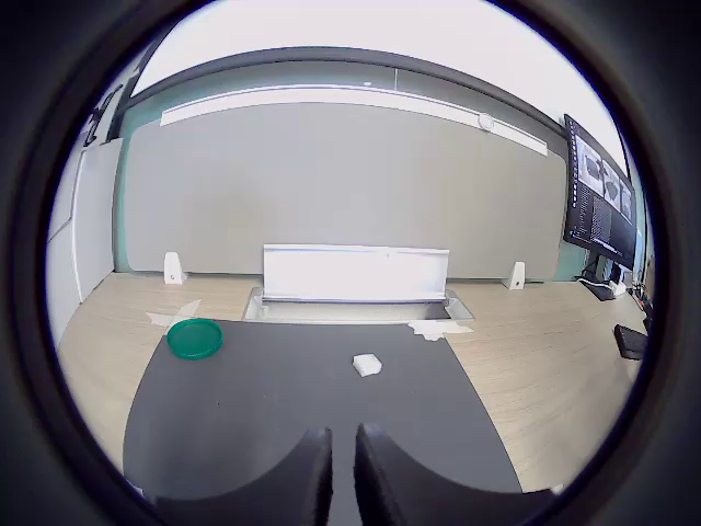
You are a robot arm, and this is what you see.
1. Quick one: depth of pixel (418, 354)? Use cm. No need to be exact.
37 centimeters
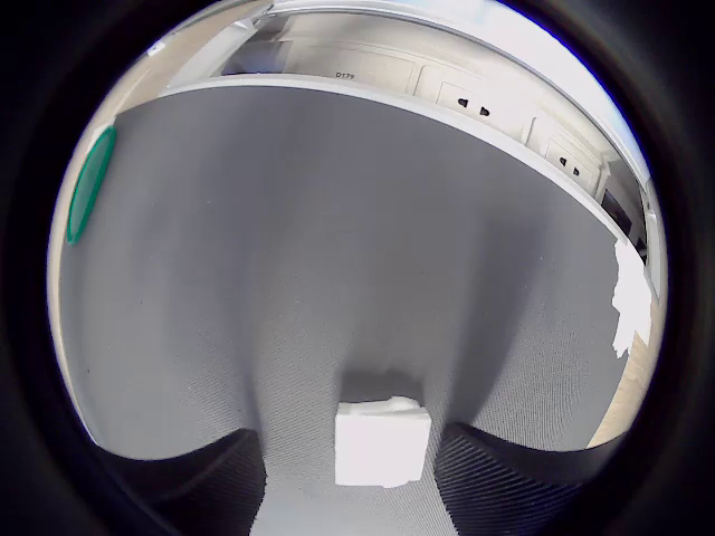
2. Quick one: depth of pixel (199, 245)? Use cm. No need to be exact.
8 centimeters
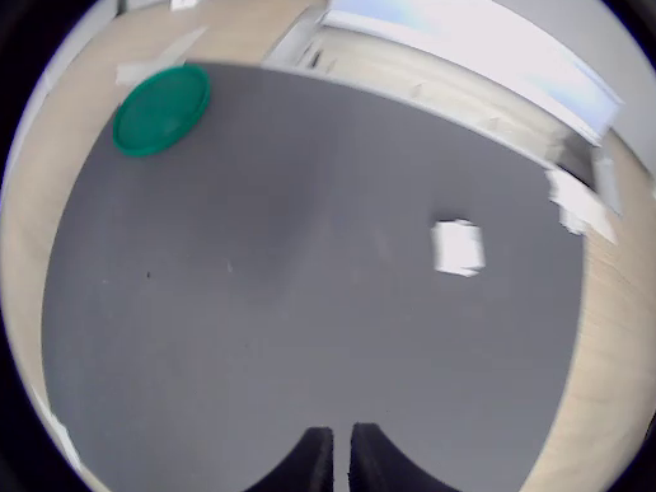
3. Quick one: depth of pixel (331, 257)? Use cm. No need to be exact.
19 centimeters
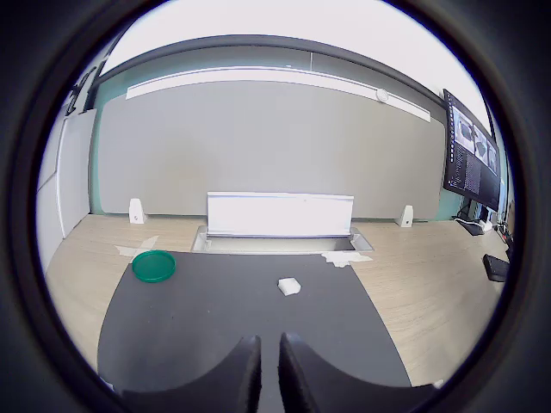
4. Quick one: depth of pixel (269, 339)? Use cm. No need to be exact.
25 centimeters
